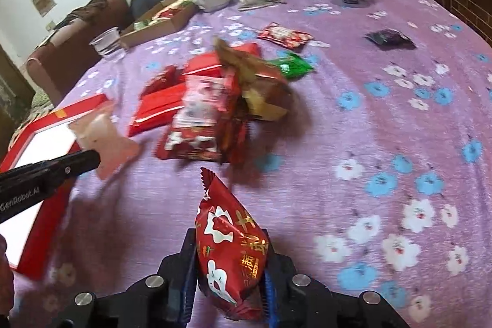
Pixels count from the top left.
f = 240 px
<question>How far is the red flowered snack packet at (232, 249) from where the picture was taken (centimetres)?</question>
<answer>The depth is 8.9 centimetres.</answer>
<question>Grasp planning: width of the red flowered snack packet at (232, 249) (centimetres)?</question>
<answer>Approximately 3.1 centimetres.</answer>
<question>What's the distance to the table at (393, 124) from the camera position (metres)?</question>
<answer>Roughly 0.154 metres from the viewpoint.</answer>
